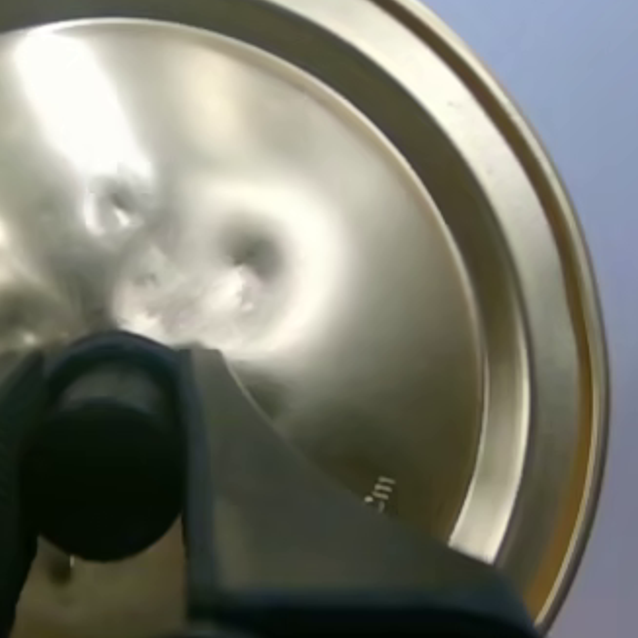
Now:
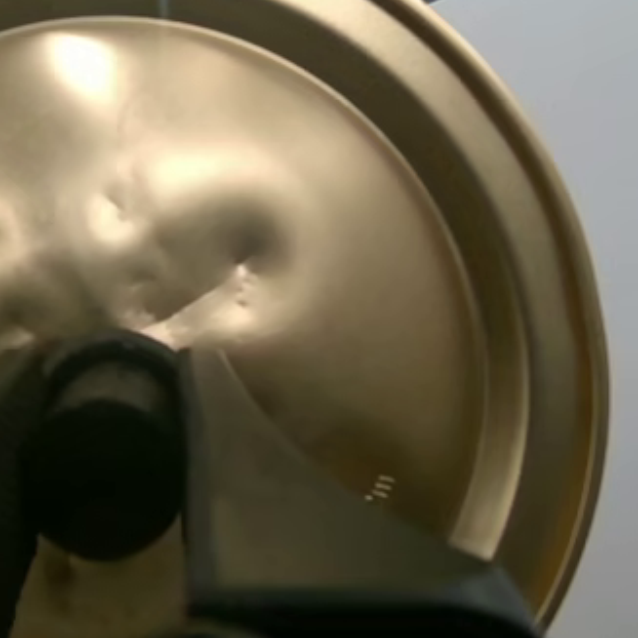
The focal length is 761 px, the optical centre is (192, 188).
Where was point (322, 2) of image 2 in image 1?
moved
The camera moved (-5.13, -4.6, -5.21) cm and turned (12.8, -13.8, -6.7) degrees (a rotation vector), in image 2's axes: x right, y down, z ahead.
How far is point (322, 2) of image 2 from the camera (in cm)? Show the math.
Match in image 1: it moved, so can't triangulate
Depth by eye: about 15.1 cm
